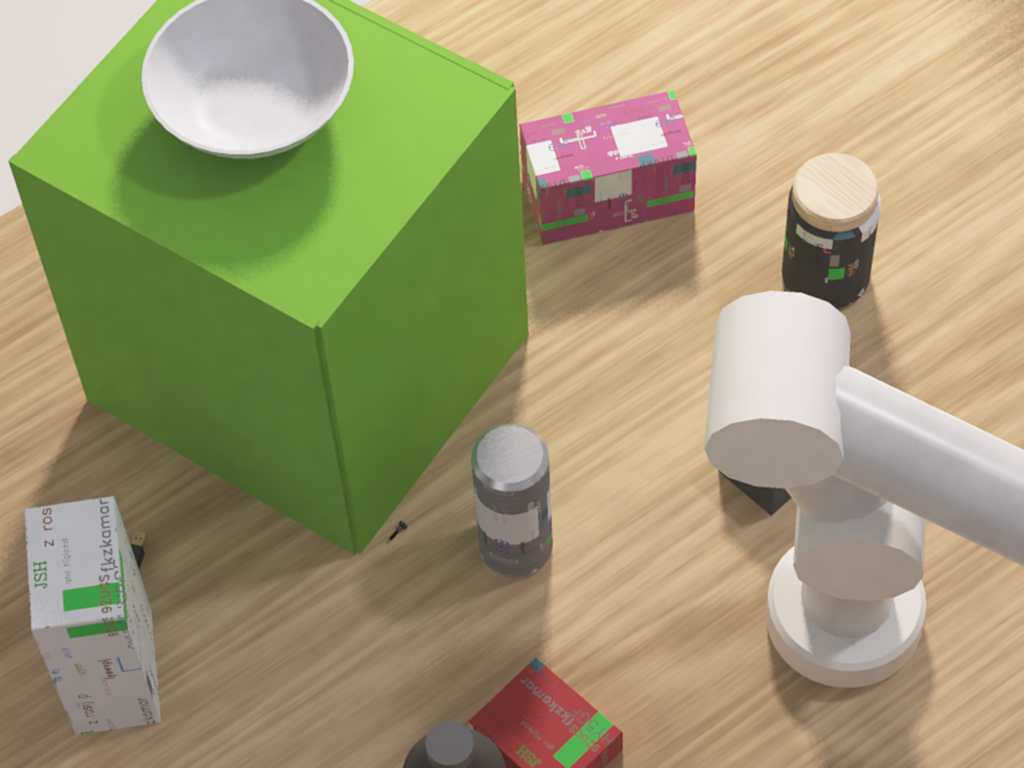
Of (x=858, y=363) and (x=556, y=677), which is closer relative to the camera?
(x=556, y=677)

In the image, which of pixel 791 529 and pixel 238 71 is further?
pixel 791 529

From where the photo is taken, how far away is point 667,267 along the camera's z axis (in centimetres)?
203.2

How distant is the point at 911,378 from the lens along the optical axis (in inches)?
77.64

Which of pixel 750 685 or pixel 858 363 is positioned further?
pixel 858 363

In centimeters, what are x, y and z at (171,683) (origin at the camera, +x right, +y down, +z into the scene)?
(-23.9, 21.1, 186.2)

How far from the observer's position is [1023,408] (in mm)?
1955

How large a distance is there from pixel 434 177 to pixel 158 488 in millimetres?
377

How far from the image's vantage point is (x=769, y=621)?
185.0cm

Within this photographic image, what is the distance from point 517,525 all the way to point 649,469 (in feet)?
0.50

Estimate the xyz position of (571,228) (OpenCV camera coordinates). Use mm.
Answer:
(46, -120, 2036)

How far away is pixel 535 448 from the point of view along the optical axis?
1.80m

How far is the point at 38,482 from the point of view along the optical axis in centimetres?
195.1

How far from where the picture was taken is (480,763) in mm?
1671

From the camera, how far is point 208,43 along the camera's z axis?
1757 millimetres

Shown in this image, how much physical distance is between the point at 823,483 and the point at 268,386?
1.245ft

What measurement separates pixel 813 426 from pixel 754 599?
0.34 metres

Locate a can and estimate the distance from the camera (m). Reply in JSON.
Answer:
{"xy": [512, 499], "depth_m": 1.794}
